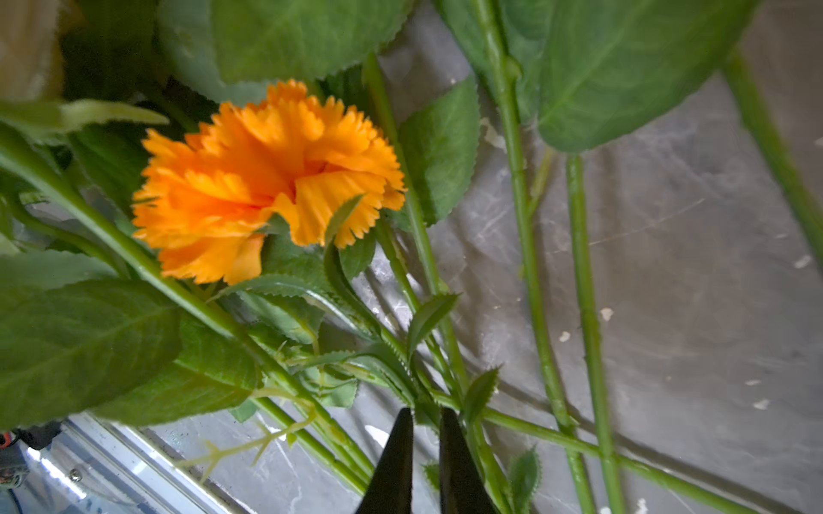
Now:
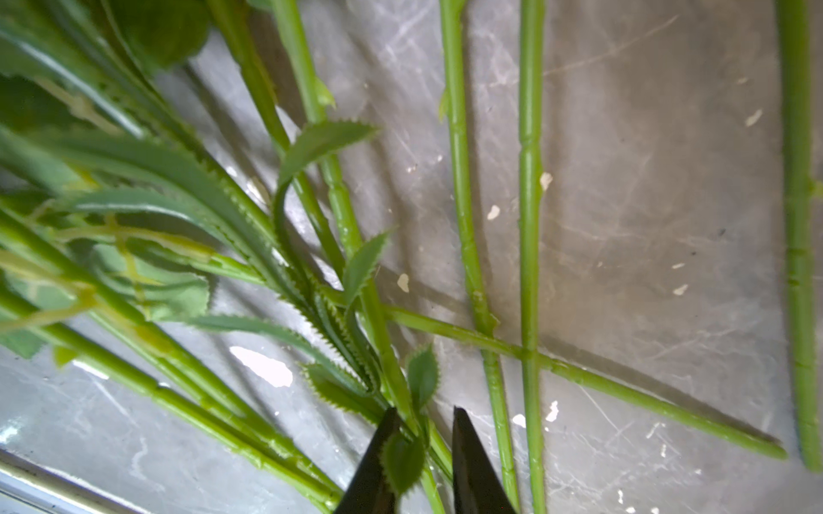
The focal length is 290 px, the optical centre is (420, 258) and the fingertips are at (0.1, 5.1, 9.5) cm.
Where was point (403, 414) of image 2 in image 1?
[498, 499]
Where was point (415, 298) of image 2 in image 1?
[504, 398]
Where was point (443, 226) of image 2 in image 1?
[524, 346]
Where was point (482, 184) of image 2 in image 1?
[553, 317]
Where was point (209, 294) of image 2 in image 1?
[356, 388]
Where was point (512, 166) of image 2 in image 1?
[576, 304]
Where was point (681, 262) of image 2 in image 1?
[755, 379]
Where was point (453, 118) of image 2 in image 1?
[528, 277]
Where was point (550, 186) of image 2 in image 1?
[611, 317]
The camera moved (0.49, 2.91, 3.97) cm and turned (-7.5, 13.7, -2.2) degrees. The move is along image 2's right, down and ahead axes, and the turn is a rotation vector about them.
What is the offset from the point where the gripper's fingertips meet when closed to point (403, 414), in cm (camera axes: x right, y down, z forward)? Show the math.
Match in image 1: (498, 499)
Lens distortion: small, but non-square pixels can throw off triangulation
Depth ≈ 10.5 cm
Right of the camera ≈ -0.6 cm
Down from the camera ≈ 5.3 cm
From the fingertips = (right, down, depth) - fingertips = (-0.6, 5.3, 10.5) - (0.1, 5.1, 9.5) = (-0.7, 0.2, 1.0) cm
Between the fingers? maybe
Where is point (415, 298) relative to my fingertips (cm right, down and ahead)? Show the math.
Match in image 1: (504, 398)
Lens distortion: small, but non-square pixels can throw off triangulation
Depth ≈ 10.6 cm
Right of the camera = (x - centre x) * depth / focal length = (415 - 420) * 10.6 / 290 = -0.2 cm
Down from the camera = (y - centre y) * depth / focal length = (298 - 258) * 10.6 / 290 = 1.5 cm
From the fingertips = (right, down, depth) - fingertips = (-0.2, 1.5, 10.6) - (0.1, 5.1, 9.5) = (-0.3, -3.6, 1.1) cm
Between the fingers? no
